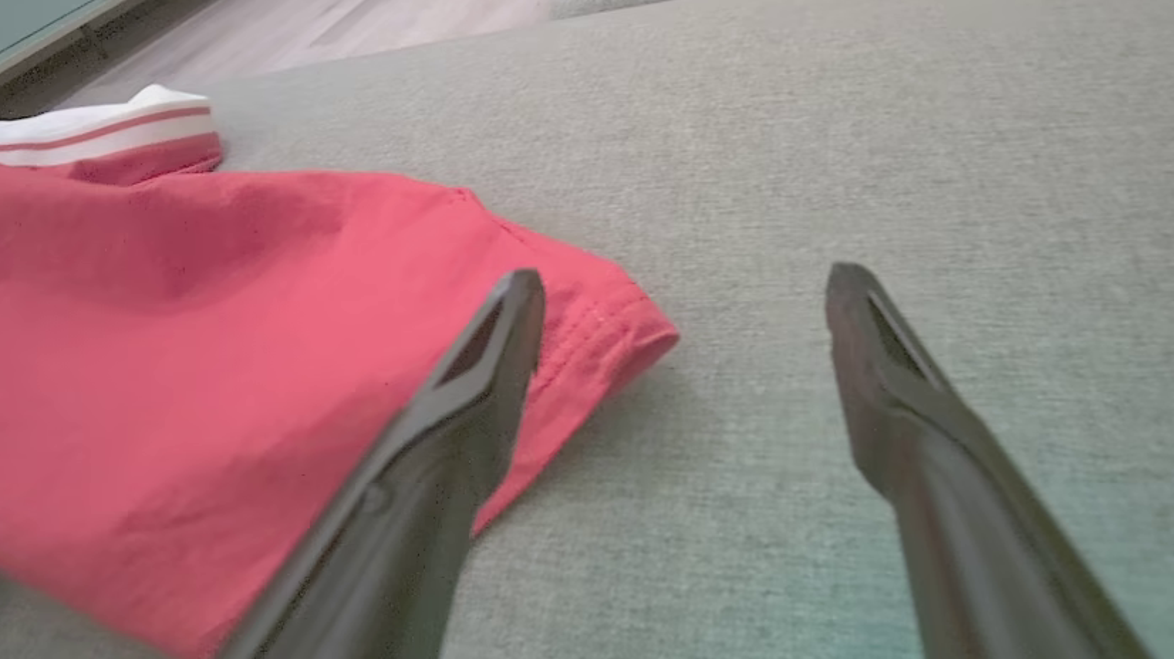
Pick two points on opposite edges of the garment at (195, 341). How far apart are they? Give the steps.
True size ≈ 12.9 cm
Edges: (64, 601), (281, 173)
Size in the image = √((281 − 64)² + (601 − 173)²) = 480 px
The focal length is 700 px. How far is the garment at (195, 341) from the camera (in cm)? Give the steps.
Distance = focal length × true size ÷ size in the image = 700 × 12.9 ÷ 480 = 18.8 cm
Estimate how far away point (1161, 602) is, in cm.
11.6
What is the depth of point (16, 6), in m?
1.74
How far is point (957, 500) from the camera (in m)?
0.07
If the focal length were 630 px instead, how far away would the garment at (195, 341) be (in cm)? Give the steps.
Distance = focal length × true size ÷ size in the image = 630 × 12.9 ÷ 480 = 16.9 cm
